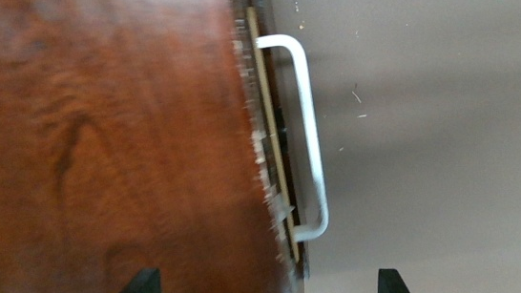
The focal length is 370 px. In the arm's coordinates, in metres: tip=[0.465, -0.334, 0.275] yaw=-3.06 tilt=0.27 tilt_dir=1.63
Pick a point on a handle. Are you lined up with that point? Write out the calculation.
Handle: at (308, 135)
Going straight down, the gripper lands at: (278, 183)
Offset right in the image ≈ 0.022 m
Offset up in the image ≈ 0.015 m
Image right, in the arm's axes = (cos(yaw), sin(yaw)) = (cos(-3.06), sin(-3.06)) = (-0.997, -0.082)
Image up, in the arm's axes = (-sin(yaw), cos(yaw)) = (0.082, -0.997)
Move = offset right × image right + offset up × image up = 0.022 × (-0.997, -0.082) + 0.015 × (0.082, -0.997) = (-0.021, -0.017) m
Target = tip + move = (0.465, -0.334) + (-0.021, -0.017) = (0.444, -0.351) m
Length of the move = √((-0.021)² + (-0.017)²) = 0.027 m
Lined up (within 0.02 m)? 0.027 ≥ 0.02, so no
